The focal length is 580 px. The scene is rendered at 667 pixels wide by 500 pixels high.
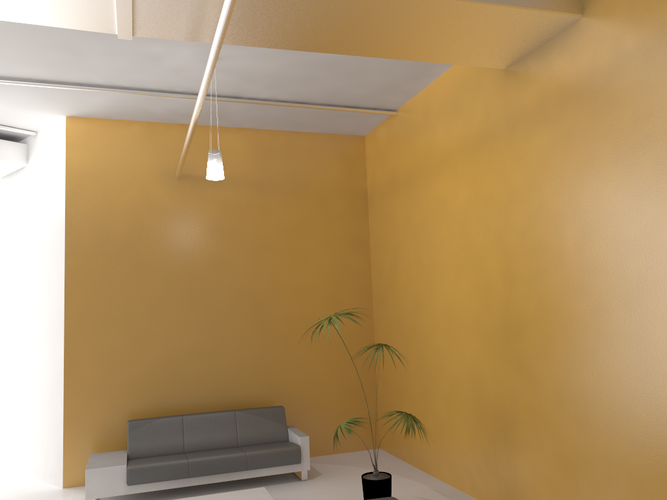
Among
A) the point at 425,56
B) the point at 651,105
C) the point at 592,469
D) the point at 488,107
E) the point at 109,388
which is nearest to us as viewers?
the point at 651,105

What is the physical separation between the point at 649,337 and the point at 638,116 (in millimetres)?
1496

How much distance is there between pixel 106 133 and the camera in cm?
737

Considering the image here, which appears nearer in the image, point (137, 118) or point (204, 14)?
point (204, 14)

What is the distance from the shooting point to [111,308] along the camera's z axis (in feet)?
23.5

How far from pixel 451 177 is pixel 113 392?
477 centimetres

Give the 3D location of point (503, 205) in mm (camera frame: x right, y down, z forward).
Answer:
(1578, -413, 5351)

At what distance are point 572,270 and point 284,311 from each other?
4250 millimetres

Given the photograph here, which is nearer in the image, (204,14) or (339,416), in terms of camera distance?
(204,14)

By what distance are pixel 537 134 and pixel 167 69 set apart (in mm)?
3739

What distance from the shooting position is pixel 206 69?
433cm

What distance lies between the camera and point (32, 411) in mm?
7407

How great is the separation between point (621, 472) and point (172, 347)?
17.2 ft

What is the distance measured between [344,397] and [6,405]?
184 inches

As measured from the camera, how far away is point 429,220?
6696mm

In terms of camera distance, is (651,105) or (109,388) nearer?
(651,105)

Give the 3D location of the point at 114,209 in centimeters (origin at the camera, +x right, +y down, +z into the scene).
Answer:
(-276, -51, 730)

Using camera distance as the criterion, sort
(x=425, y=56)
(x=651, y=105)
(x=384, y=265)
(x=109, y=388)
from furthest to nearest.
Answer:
(x=384, y=265)
(x=109, y=388)
(x=425, y=56)
(x=651, y=105)

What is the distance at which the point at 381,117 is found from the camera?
7.77 m

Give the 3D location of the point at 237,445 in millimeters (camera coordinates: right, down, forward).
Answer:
(-1156, 2355, 6951)

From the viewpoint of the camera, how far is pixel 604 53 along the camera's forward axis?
4205mm

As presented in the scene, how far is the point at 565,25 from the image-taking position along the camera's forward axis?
4.54m

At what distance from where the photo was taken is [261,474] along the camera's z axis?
6.50 metres
